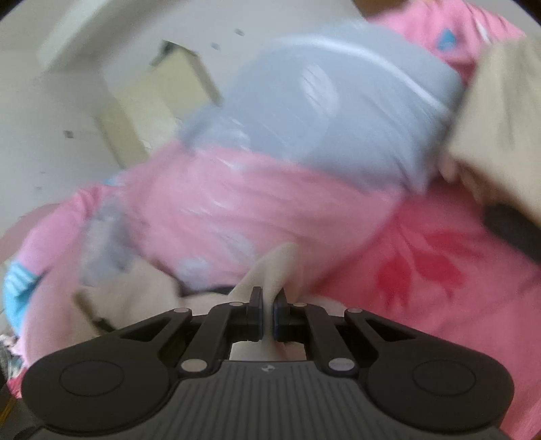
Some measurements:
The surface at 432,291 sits 6.4 in from the camera.
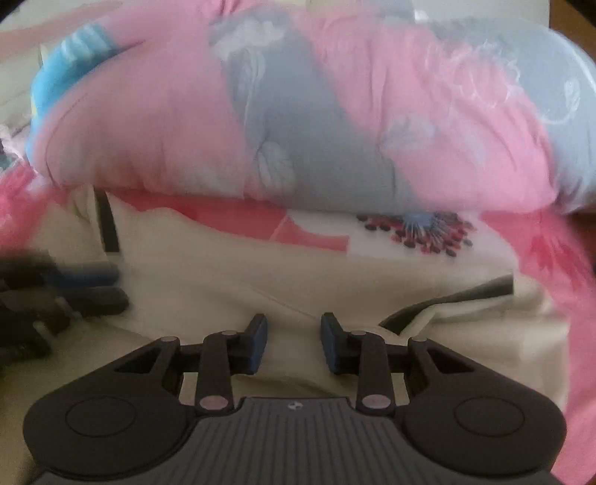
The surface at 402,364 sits 3.4 in from the camera.
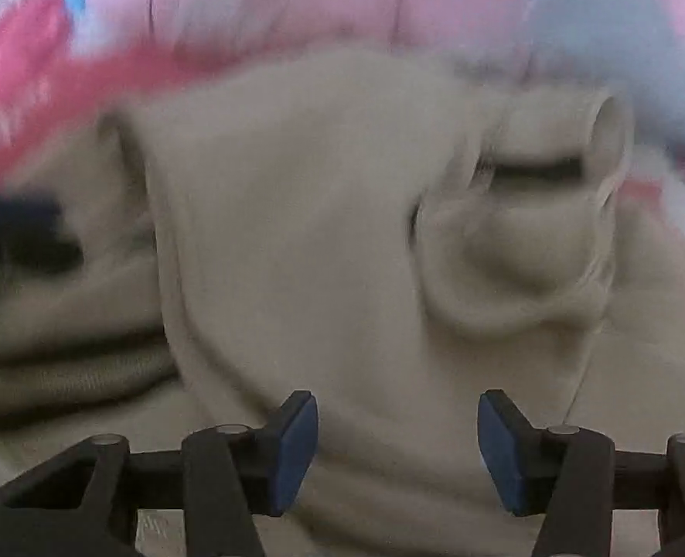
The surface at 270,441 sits 4.0 in from the camera.
